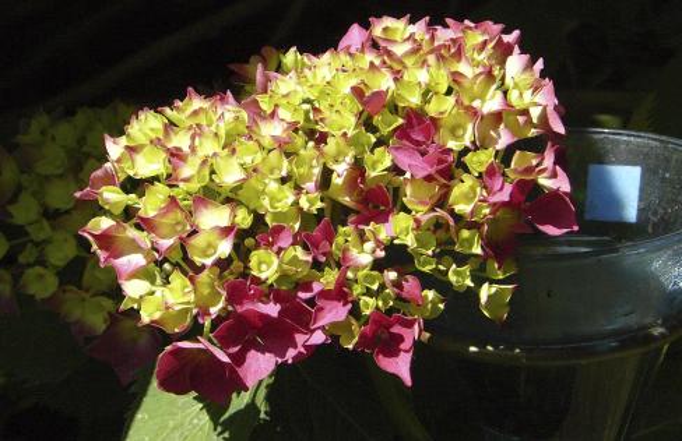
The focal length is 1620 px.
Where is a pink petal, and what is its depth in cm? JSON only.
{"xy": [552, 214], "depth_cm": 52.4}
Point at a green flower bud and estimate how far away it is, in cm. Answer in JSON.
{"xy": [495, 300], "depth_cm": 51.7}
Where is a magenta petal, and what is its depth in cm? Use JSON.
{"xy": [196, 371], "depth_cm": 50.5}
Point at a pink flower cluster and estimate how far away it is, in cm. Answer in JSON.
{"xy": [329, 201], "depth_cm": 53.7}
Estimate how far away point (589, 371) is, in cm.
55.7
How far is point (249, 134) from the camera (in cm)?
54.0
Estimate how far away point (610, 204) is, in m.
0.633
